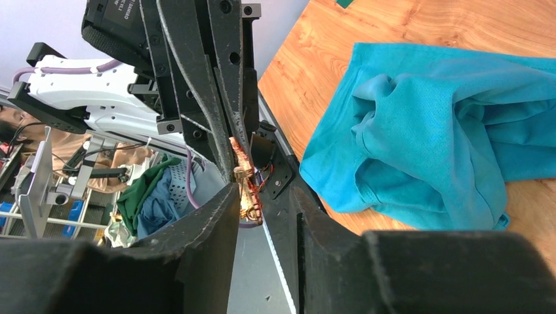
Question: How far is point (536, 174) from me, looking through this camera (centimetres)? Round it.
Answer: 24cm

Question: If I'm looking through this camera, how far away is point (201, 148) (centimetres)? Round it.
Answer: 20cm

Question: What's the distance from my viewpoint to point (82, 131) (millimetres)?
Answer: 462mm

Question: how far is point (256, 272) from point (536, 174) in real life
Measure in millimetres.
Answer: 418mm

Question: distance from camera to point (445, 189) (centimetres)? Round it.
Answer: 21cm

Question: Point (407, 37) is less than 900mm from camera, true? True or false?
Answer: true

